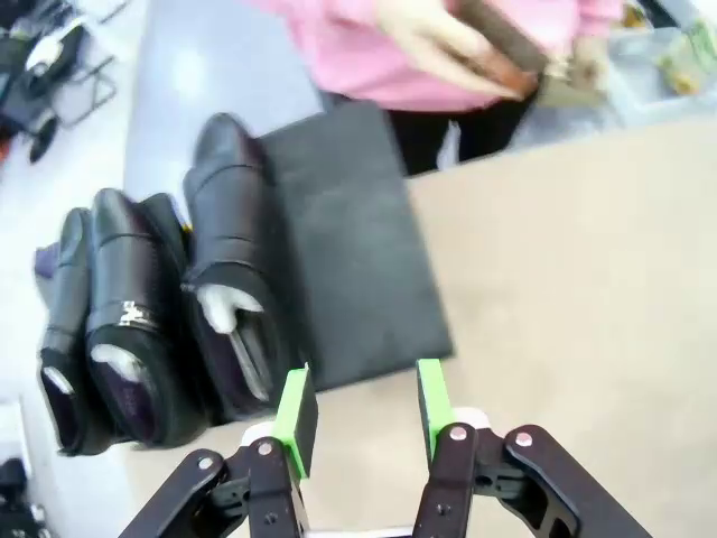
Q1. From the camera, how far is point (123, 37)?
A1. 214 centimeters from the camera.

Q2. Compute the depth of point (223, 244) in camera coordinates.
A2. Maybe 29 centimeters.

Q3. Let me check the distance from point (128, 191) to point (223, 244).
A3. About 187 centimeters apart.

Q4. How far from the camera would you say point (668, 279) is?
A4. That's 36 centimeters.

Q5. whats closer to the camera point (114, 290) or point (128, 191)
A5. Point (114, 290) is closer to the camera.

